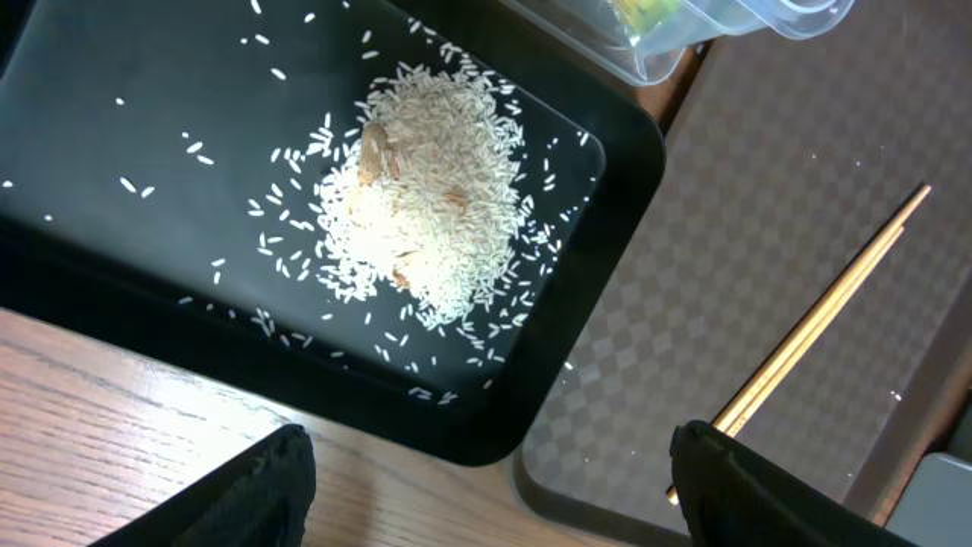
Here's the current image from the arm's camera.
Prompt: Where's the black tray at pixel 102,265 relative to the claw, left or right? Reply in plain English.
Response: Compared with the jaws, the black tray at pixel 102,265 is off to the left.

Prompt: how far in front of the tool tip is the black tray at pixel 102,265, along the approach
(in cm) Reply in plain English.
Response: Depth-wise, along the approach, the black tray at pixel 102,265 lies in front of the fingers by 12.2 cm.

